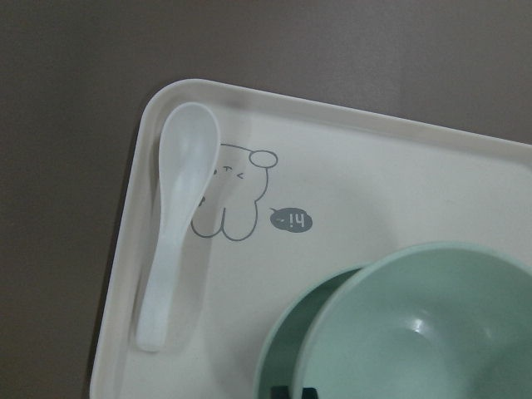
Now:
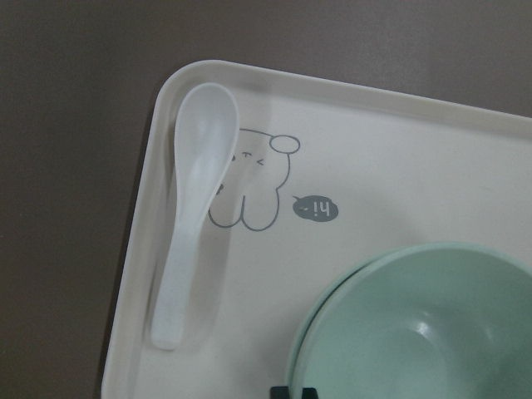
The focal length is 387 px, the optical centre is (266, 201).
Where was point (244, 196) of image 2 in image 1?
[225, 208]
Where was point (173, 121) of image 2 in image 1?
[157, 137]
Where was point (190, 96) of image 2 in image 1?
[174, 115]
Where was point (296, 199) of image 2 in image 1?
[273, 211]
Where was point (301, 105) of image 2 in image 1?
[279, 122]
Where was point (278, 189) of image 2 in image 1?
[256, 202]
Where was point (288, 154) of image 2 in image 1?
[267, 168]
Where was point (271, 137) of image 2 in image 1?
[250, 152]
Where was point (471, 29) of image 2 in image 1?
[441, 50]
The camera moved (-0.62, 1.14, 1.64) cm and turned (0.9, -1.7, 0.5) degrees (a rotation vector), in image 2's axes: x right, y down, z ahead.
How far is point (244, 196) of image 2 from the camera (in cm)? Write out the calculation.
Match in image 1: (225, 208)
Lens distortion: small
Corrected for the turn = (225, 208) rotated by (-0.9, 1.7, -0.5) degrees = (237, 214)
Disparity in y = 214 − 196 = 18 px
Pixels from centre = 214 − 201 = 13 px
Depth = (focal length × move down − pixels from centre × move ahead) / disparity = (387 × 1.14 − 13 × 1.64) / 18 = (441.18 − 21.32) / 18 = 419.86 / 18 = 23.3 cm
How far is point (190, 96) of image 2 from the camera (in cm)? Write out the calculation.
Match in image 1: (174, 115)
Lens distortion: small
Corrected for the turn = (174, 115) rotated by (-0.9, 1.7, -0.5) degrees = (186, 123)
Disparity in y = 123 − 96 = 27 px
Pixels from centre = 123 − 201 = -78 px
Depth = (focal length × move down − pixels from centre × move ahead) / disparity = (387 × 1.14 − (-78) × 1.64) / 27 = (441.18 − (-127.92)) / 27 = 569.1 / 27 = 21.1 cm
